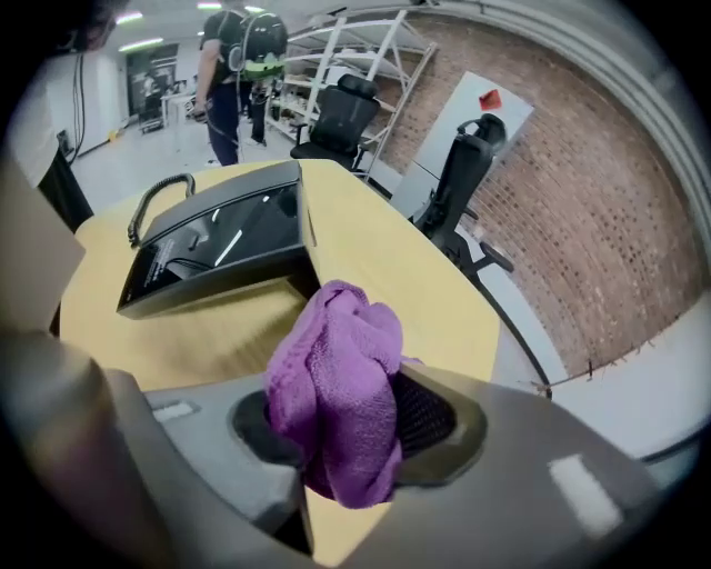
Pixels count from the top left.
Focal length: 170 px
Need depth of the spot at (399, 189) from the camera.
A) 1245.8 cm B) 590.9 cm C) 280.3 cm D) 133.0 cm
D) 133.0 cm
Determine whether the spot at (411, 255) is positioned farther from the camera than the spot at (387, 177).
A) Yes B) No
B) No
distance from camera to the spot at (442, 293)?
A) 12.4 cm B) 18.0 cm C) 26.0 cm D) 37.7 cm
C) 26.0 cm
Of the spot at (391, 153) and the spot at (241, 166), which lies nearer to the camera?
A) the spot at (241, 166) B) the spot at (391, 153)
A) the spot at (241, 166)
